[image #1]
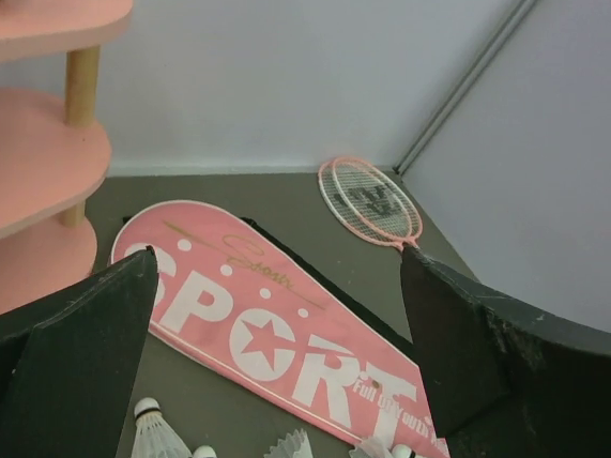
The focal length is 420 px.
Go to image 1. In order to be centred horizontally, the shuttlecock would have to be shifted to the right.
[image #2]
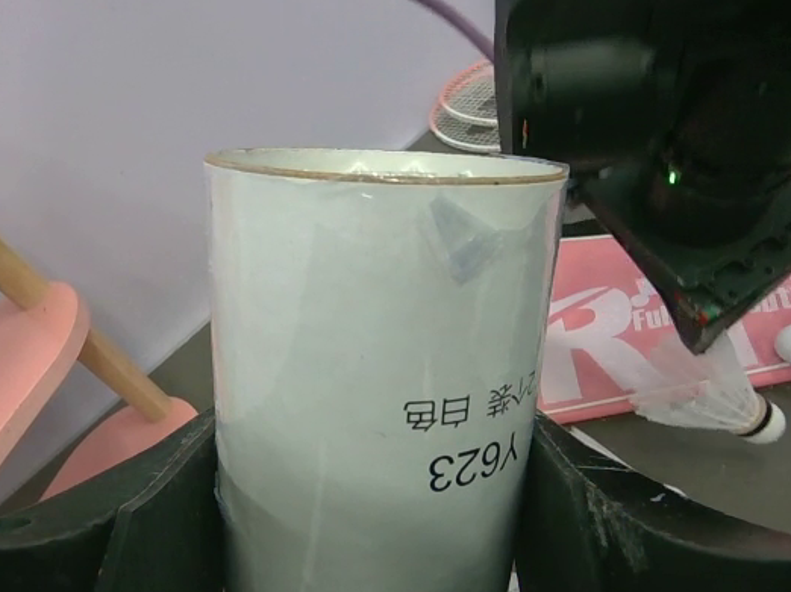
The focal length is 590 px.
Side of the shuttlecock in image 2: right.
